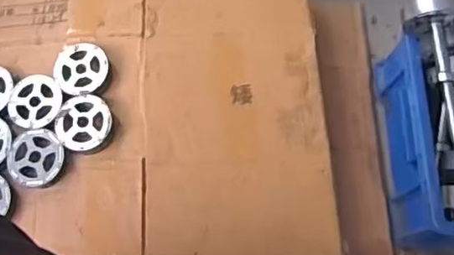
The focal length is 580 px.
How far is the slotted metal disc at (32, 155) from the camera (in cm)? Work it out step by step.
Opposite edges: (6, 159), (66, 159)
Actual span ≈ 8.1 cm
Span in pixels = 66 - 6 = 60 px
Depth = focal length × actual span / span in pixels = 580 × 8.1 / 60 = 78.3 cm
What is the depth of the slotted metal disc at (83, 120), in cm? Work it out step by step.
Opposite edges: (83, 95), (83, 154)
Actual span ≈ 8.1 cm
Span in pixels = 154 - 95 = 59 px
Depth = focal length × actual span / span in pixels = 580 × 8.1 / 59 = 79.6 cm
